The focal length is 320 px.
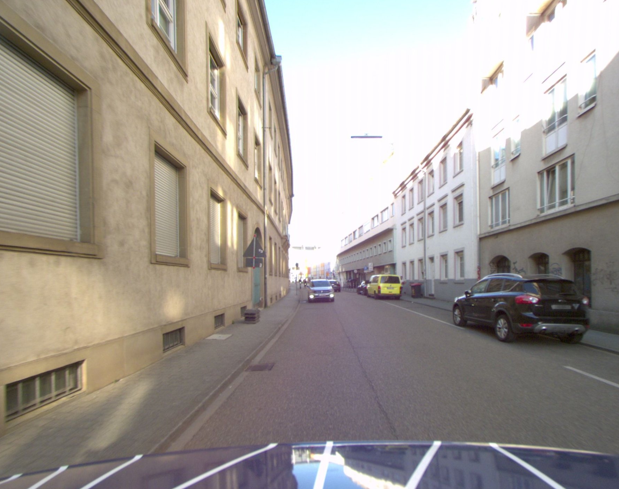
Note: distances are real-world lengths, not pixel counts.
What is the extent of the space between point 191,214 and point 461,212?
15.2 meters

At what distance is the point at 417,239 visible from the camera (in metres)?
24.6

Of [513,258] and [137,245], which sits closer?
[137,245]

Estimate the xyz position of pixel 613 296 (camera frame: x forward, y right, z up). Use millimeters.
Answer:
(7667, 7944, -1345)

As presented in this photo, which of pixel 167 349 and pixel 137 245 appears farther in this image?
pixel 167 349

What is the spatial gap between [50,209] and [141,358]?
262 centimetres

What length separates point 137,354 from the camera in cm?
522

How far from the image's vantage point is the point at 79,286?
4.19 metres

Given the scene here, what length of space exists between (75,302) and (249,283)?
930 cm

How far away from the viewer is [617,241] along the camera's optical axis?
7686 millimetres

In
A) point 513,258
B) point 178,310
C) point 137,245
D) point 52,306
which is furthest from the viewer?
point 513,258

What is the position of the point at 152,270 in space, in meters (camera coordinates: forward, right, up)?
(5.86, -2.77, -0.49)

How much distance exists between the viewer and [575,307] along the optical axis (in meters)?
6.43

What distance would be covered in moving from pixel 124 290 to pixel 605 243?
11173 mm

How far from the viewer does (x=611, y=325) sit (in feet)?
25.0

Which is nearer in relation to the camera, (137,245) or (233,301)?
(137,245)

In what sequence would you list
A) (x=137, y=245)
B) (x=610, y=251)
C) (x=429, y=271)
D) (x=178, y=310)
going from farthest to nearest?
(x=429, y=271) > (x=610, y=251) > (x=178, y=310) > (x=137, y=245)

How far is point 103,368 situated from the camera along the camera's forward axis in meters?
4.44

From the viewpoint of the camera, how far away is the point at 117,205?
5098 mm

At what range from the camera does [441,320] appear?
39.3 ft

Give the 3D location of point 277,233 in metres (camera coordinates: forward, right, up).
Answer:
(22.54, -2.14, 0.64)

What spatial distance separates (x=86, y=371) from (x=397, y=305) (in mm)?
16957

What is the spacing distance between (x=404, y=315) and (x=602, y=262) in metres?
7.15
